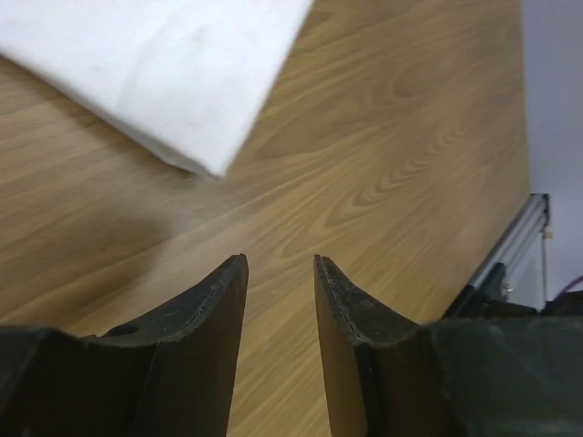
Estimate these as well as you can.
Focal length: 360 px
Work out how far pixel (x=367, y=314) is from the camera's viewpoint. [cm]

The depth is 8.5 cm.

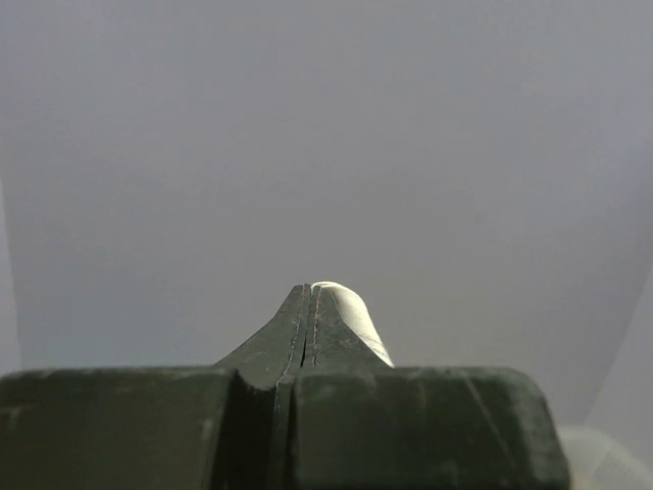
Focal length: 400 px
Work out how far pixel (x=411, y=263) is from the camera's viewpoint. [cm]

The depth is 72.9 cm.

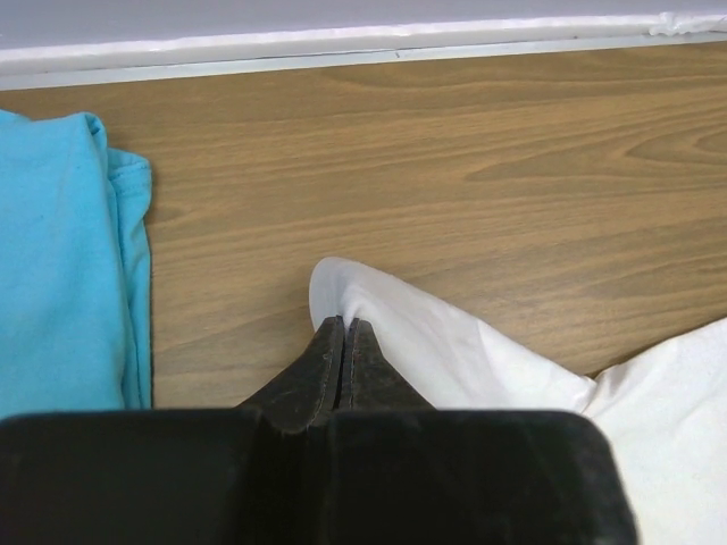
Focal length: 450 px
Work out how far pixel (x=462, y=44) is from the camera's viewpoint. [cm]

The depth is 25.1 cm.

